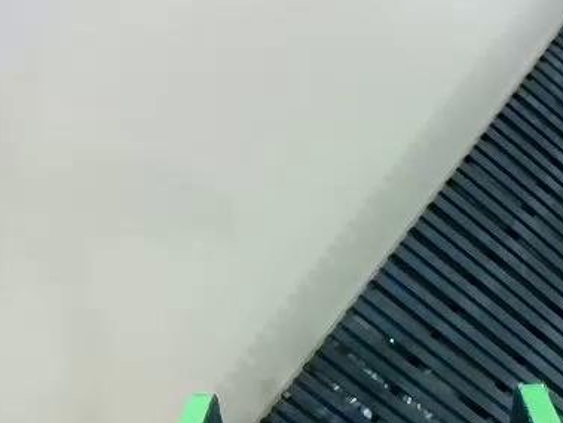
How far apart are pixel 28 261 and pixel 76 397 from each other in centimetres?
7.2

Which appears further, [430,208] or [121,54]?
[121,54]

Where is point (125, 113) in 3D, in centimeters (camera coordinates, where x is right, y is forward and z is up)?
(-8.4, 27.6, 5.2)

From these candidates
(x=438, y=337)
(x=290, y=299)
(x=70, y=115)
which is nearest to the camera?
(x=438, y=337)

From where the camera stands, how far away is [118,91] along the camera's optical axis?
0.28 m

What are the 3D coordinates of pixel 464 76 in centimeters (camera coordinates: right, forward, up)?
(10.0, 28.2, 7.7)

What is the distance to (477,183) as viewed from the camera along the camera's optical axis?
0.25 metres

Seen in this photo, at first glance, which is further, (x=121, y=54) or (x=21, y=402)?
(x=121, y=54)

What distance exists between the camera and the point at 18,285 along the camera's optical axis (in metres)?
0.26

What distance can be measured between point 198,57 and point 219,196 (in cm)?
8.0

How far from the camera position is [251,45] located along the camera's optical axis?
285 mm

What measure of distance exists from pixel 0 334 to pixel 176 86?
0.521 feet

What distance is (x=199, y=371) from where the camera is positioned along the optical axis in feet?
0.81

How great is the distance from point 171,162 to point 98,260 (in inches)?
2.40

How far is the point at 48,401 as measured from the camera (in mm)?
242

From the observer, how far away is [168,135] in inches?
10.75

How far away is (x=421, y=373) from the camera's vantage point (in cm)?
22.7
